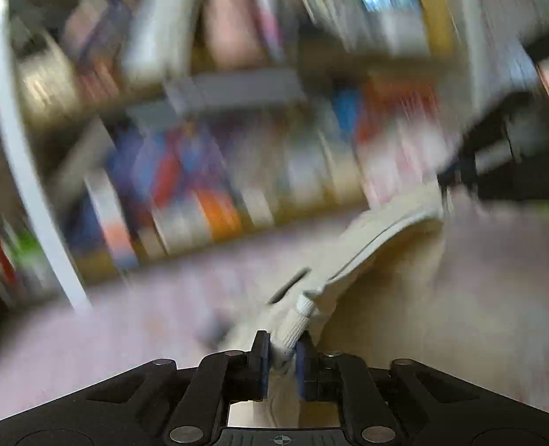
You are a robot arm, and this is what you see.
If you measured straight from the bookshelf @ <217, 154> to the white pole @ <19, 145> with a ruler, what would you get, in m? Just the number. 0.355
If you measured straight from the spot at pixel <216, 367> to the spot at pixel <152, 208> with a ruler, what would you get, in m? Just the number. 0.543
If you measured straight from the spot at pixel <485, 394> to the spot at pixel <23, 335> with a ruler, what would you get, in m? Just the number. 0.708
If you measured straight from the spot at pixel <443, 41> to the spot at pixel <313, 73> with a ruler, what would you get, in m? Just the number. 0.314
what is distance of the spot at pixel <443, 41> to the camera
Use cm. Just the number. 58.0
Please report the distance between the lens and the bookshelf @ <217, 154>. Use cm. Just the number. 59.2
